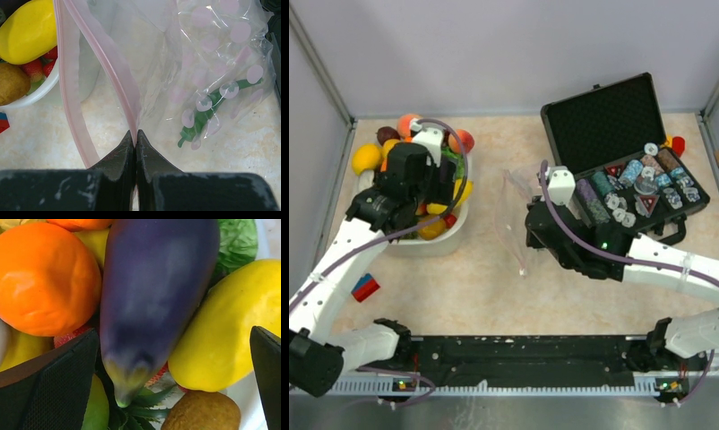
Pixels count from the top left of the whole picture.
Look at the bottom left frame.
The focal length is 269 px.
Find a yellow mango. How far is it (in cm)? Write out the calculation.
Pixel: (237, 323)
Opposite edges: (201, 390), (280, 260)
Apparent span = √((280 - 201)² + (390 - 260)²) = 152 px
True span ≈ 10.5 cm
Depth = focal length · true span / apparent span = 269 · 10.5 / 152 = 18.6 cm
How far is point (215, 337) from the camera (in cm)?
17.8
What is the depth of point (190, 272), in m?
0.16
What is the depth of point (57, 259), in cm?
17.4
